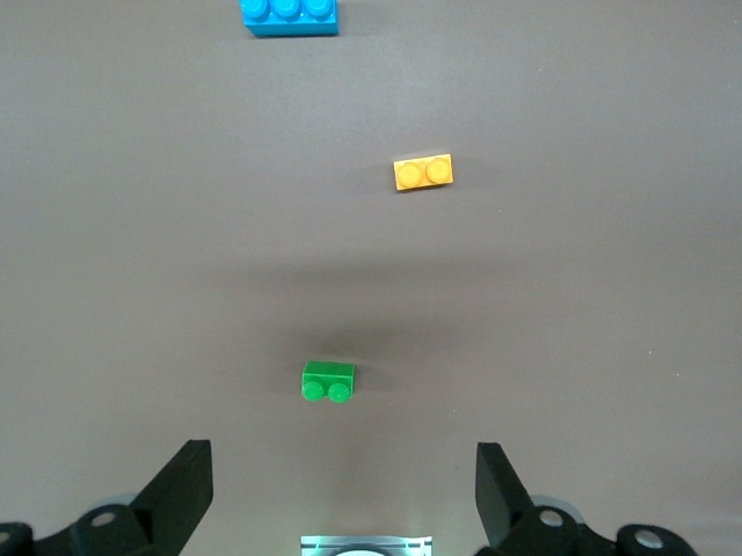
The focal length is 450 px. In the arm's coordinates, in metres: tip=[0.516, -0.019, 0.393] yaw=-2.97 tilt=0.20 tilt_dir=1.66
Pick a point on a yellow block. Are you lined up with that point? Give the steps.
Yellow block: pixel (429, 170)
Spot straight below the gripper: (370, 241)
Error right in the picture ≈ 0.066 m
Error up in the picture ≈ 0.084 m
Picture right, in the arm's axes = (cos(yaw), sin(yaw)) = (cos(-2.97), sin(-2.97)) = (-0.985, -0.171)
Picture up, in the arm's axes = (-sin(yaw), cos(yaw)) = (0.171, -0.985)
Move = error right × picture right + error up × picture up = 0.066 × (-0.985, -0.171) + 0.084 × (0.171, -0.985) = (-0.051, -0.094) m
New position = tip + move = (0.516, -0.019) + (-0.051, -0.094) = (0.465, -0.113) m
Length of the move = √((-0.051)² + (-0.094)²) = 0.107 m
Lined up (within 0.02 m)? 0.107 ≥ 0.02, so no
